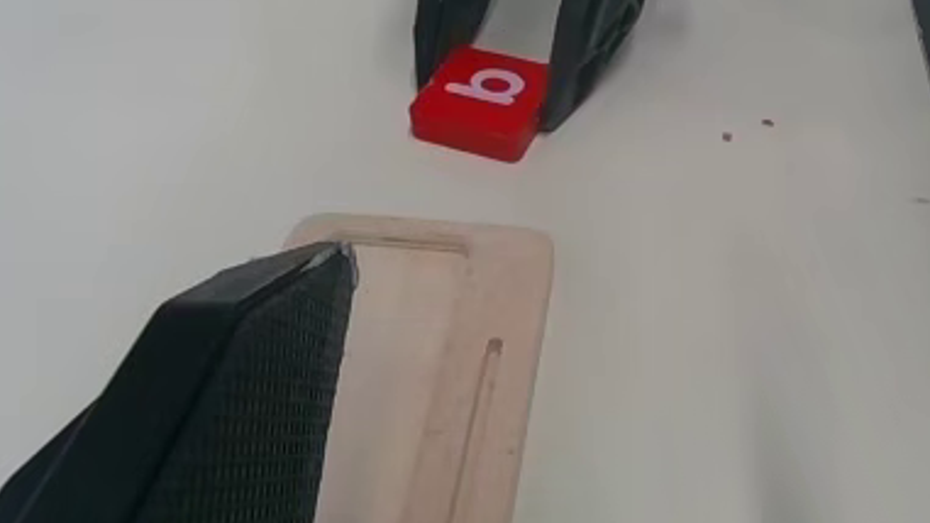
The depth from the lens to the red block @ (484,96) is 245 millimetres.
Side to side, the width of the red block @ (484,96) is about 32 millimetres.
